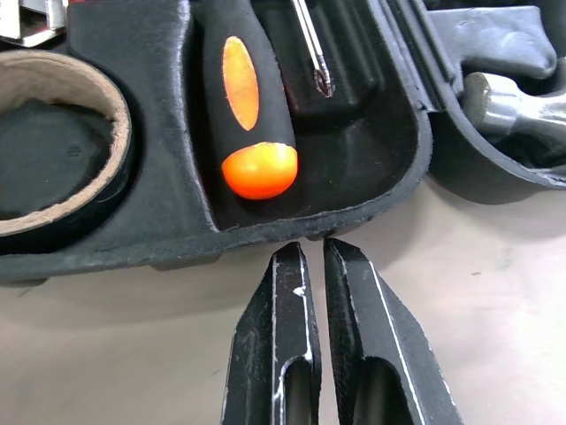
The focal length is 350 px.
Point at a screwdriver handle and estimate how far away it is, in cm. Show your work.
Pixel: (246, 101)
Opposite edges: (207, 105), (283, 91)
Apparent span = sqrt((283 - 207)^2 + (105 - 91)^2) = 77 px
Physical span ≈ 2.3 cm
Distance from the camera = focal length * physical span / apparent span = 350 * 2.3 / 77 = 10.5 cm
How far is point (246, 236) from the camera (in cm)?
8.3
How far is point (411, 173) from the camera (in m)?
0.093
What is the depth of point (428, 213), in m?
0.114
